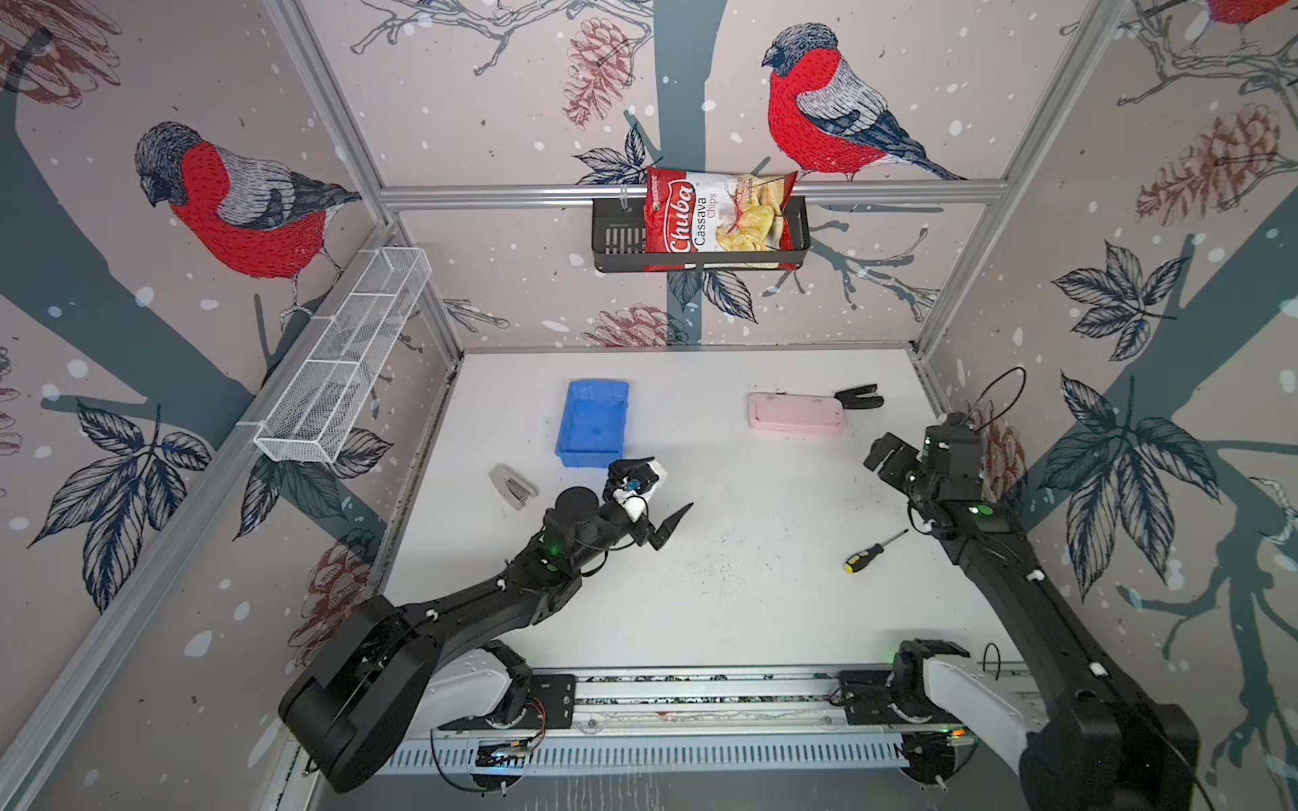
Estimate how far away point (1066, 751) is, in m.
0.40
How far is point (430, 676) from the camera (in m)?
0.44
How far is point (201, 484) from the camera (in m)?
0.58
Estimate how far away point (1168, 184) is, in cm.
64.4
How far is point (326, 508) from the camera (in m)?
0.82
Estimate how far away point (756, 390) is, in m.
1.15
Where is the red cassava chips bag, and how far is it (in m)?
(689, 210), 0.885 m
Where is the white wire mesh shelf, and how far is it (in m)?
(347, 343), 0.814 m
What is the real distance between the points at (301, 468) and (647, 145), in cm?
80.0
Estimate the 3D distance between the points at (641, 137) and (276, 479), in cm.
81.3
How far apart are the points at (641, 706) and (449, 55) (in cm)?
107.5
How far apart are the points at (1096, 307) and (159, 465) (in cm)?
127.2
